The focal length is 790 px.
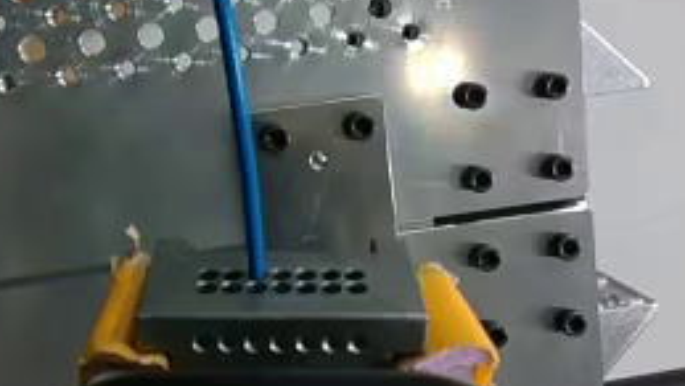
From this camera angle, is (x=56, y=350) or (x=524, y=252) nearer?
(x=56, y=350)

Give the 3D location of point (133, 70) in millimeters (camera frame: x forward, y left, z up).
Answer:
(267, 71, 42)

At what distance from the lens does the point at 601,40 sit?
1.026ft

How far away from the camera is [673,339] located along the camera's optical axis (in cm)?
37.0

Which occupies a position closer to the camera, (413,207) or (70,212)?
(70,212)

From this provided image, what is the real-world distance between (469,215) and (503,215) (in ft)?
0.043

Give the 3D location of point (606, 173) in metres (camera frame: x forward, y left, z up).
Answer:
(0.345, -0.110, 0.008)

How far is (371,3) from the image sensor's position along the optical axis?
277 mm

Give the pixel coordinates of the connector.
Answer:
[281,313]

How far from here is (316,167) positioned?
27.9cm

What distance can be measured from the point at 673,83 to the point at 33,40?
0.251 meters

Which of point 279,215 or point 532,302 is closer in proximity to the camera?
point 279,215

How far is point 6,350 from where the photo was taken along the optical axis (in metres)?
0.275

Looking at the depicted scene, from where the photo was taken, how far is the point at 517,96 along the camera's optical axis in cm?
29.3

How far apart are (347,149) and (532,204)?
7.5 centimetres

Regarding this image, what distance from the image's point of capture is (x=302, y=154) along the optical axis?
0.277m

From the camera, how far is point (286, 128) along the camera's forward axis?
0.275 meters

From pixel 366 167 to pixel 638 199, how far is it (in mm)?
135
